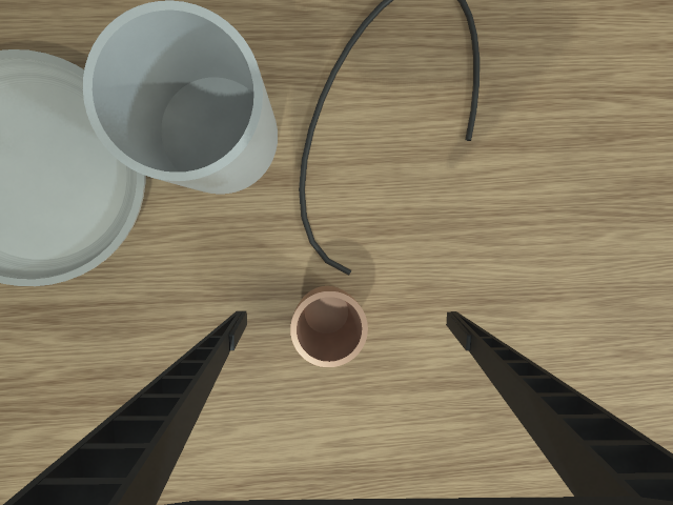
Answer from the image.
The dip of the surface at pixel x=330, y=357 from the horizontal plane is 86 deg.
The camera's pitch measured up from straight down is 5 deg.
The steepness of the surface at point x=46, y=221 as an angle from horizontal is 0 deg.
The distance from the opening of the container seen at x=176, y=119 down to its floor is 90 millimeters.
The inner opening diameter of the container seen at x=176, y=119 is 77 millimeters.
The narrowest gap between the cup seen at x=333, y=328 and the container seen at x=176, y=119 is 84 millimeters.
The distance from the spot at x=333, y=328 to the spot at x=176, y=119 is 188 millimeters.
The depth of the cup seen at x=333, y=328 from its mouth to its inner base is 50 millimeters.
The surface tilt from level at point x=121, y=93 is 90 deg.
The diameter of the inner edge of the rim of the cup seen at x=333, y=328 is 41 millimeters.
